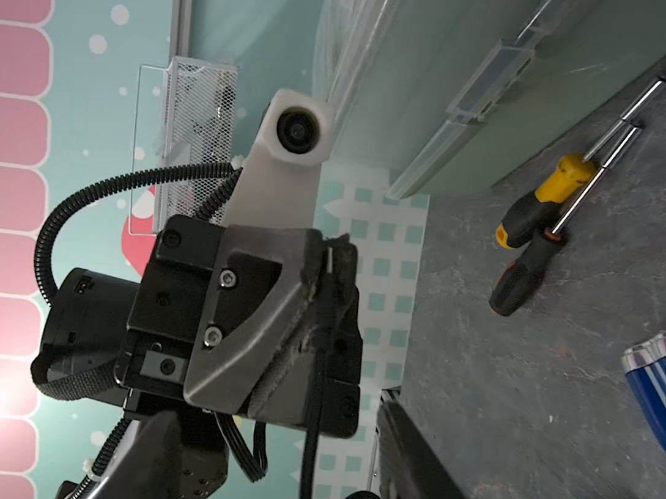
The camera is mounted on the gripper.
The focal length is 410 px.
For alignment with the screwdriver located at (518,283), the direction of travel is right.
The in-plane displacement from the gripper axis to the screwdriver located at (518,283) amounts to 9.0 in to the right and 5.6 in down.
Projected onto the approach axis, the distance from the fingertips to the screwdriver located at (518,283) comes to 10.2 in.
